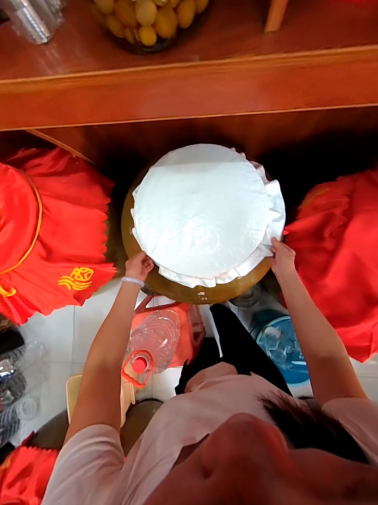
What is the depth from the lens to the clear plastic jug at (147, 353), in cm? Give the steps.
Edge pixels: (159, 310), (140, 388)
Actual span parallel to the image plane ~ 30.6 cm
Span in pixels = sqrt((159 - 140)**2 + (388 - 310)**2) = 80 px
Focal length ~ 190 px
Depth = focal length * actual span / span in pixels = 190 * 30.6 / 80 = 72.7 cm
